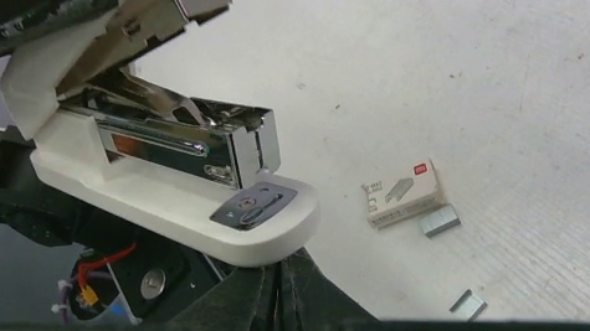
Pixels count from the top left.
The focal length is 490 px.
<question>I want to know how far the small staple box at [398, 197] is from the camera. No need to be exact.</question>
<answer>Somewhere near 33 cm.</answer>
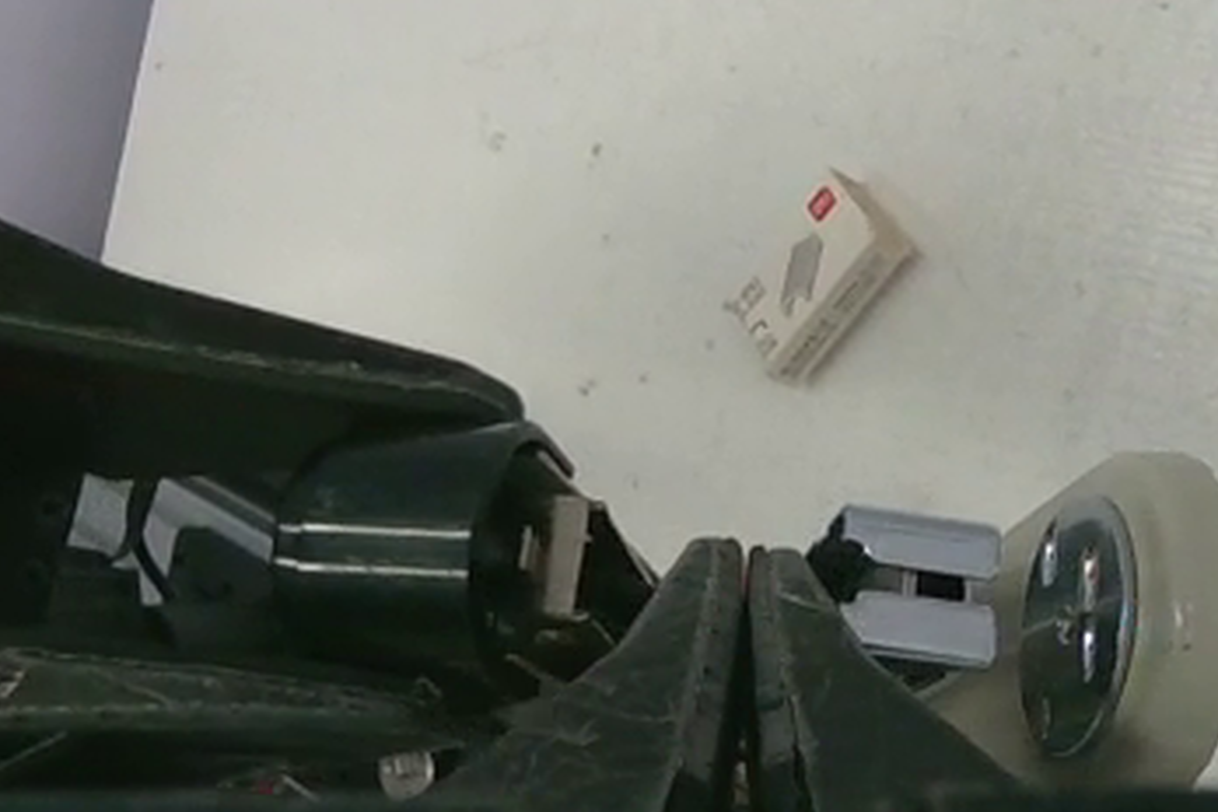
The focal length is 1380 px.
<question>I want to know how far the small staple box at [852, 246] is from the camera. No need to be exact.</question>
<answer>Somewhere near 37 cm.</answer>
